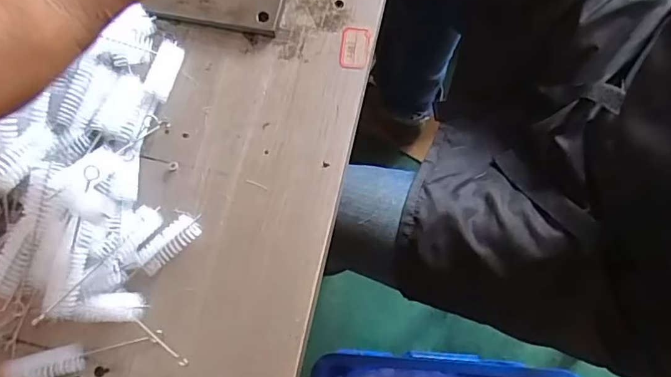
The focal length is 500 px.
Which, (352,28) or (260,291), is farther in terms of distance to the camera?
(352,28)

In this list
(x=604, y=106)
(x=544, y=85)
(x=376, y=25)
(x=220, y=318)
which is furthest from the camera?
(x=544, y=85)

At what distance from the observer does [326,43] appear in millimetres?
424

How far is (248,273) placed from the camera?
1.253 feet

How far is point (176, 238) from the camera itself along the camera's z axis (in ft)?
1.24

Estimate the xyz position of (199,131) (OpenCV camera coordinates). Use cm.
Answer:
(-11.1, -4.6, 41.1)

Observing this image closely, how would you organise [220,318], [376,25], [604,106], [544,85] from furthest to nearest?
[544,85] > [604,106] > [376,25] > [220,318]

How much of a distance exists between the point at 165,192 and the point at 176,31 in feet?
0.47

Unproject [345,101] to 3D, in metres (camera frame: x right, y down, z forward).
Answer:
(0.008, -0.071, 0.408)

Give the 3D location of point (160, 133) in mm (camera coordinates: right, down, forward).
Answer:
(-144, -45, 416)

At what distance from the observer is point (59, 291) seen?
345 mm

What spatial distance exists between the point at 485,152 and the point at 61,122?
0.43 m

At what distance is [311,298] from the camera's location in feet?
1.23

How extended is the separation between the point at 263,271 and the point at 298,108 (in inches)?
5.29

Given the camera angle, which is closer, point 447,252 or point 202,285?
point 202,285

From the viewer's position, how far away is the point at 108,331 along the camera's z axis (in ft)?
1.22

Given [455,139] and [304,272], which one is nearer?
[304,272]

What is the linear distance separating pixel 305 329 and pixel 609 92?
14.39 inches

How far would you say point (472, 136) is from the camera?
23.35 inches

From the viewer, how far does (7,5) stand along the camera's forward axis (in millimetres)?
184

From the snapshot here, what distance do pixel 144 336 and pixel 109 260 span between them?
0.203ft

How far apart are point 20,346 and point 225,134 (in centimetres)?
21.7

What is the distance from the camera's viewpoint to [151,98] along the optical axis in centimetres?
40.5
